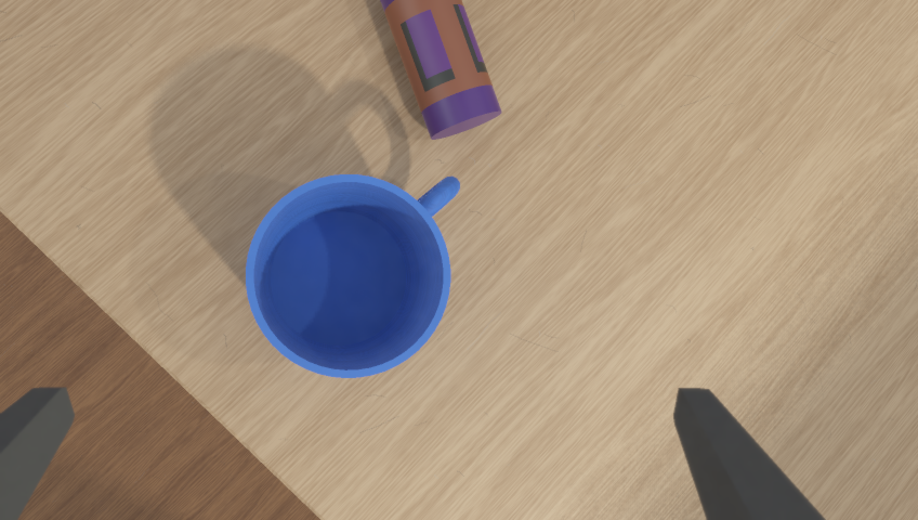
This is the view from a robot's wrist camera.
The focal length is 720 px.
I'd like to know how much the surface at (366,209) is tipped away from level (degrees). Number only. 82
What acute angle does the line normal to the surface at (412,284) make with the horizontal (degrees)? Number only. 9
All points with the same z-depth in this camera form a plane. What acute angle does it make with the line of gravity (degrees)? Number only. 76
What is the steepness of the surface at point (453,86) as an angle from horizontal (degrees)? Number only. 16
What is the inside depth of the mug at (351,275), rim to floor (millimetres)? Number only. 70
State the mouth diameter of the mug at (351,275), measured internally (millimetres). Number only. 86
